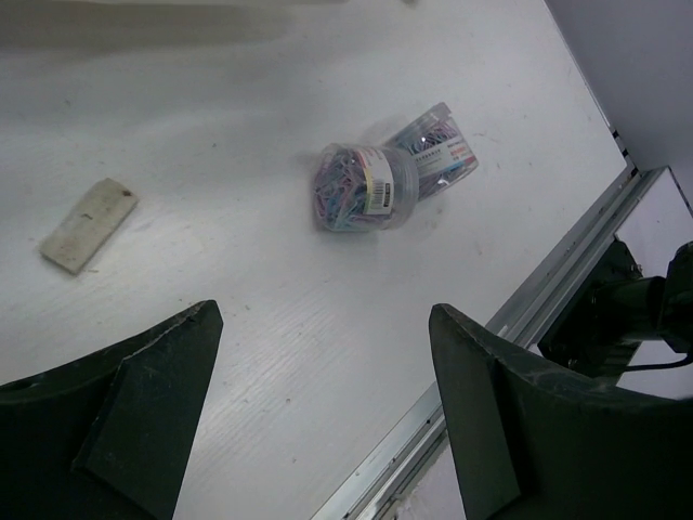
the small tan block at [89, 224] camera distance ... 22.8 centimetres
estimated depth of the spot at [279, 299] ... 28.5 centimetres
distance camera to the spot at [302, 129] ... 31.7 centimetres
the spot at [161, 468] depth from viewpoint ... 10.4 centimetres
